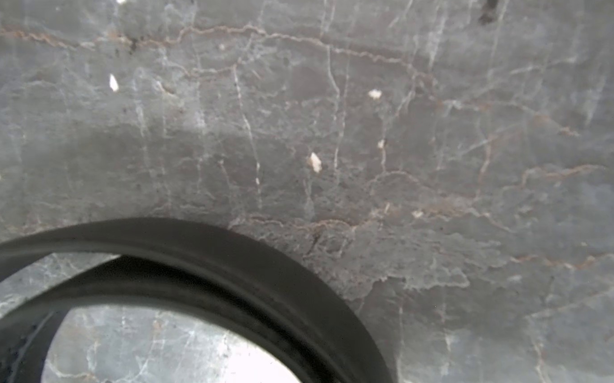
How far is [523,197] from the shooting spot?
84 millimetres

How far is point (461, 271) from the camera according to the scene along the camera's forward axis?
8.9cm

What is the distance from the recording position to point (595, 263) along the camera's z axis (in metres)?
0.081

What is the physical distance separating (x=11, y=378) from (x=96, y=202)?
67 mm

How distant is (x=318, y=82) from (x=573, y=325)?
0.347 ft

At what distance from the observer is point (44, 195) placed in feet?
0.381

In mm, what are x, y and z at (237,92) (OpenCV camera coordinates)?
(-21, -28, 100)

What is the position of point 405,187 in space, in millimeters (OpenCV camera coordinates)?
(31, -1, 91)

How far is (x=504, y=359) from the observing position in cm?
8.7

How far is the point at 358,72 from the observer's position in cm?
9.2

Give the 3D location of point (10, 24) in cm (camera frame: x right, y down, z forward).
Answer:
(-9.5, -5.0, 11.4)

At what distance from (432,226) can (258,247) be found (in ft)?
0.180

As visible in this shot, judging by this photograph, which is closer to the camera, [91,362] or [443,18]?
[443,18]

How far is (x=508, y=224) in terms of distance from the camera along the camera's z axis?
0.280 ft

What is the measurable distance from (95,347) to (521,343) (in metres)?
0.150

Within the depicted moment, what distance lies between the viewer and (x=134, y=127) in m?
0.108

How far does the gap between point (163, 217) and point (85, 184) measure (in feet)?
0.097

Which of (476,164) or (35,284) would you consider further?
(35,284)

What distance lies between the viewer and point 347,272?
0.096 m

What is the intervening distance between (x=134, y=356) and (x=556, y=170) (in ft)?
0.502

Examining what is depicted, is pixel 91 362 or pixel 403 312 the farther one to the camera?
pixel 91 362
